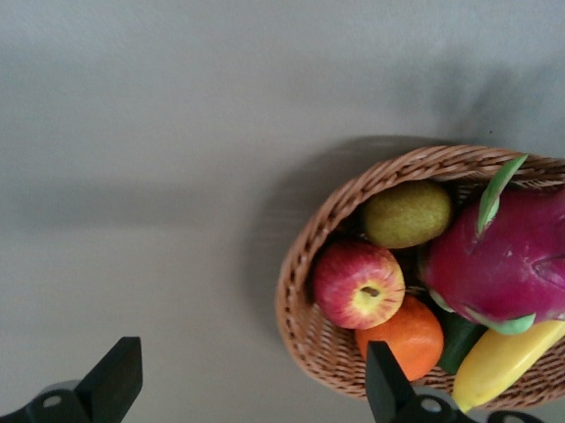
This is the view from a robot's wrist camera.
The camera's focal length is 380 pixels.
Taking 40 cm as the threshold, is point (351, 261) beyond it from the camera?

Nope

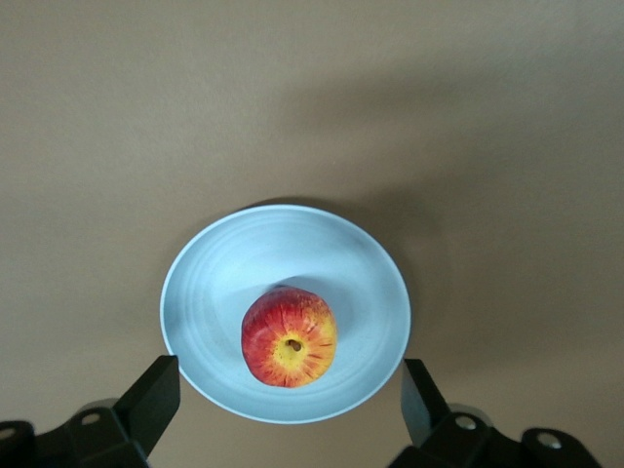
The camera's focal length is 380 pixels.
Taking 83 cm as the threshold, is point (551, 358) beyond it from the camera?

Nope

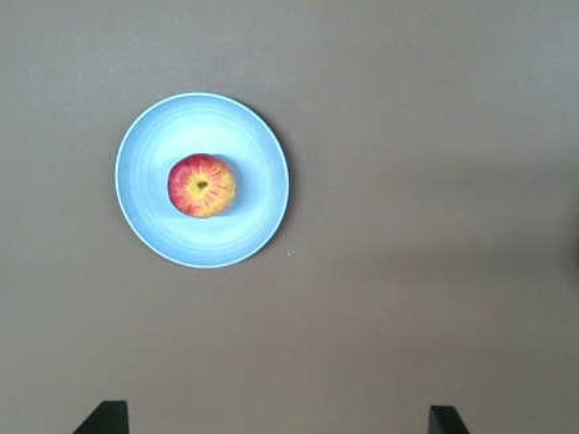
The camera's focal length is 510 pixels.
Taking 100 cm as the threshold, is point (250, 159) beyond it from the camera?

Nope

